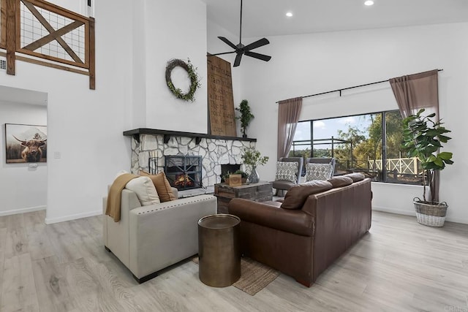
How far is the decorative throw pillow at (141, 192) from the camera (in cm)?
208.4
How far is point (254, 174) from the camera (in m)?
3.96
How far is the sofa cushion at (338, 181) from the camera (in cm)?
236.3
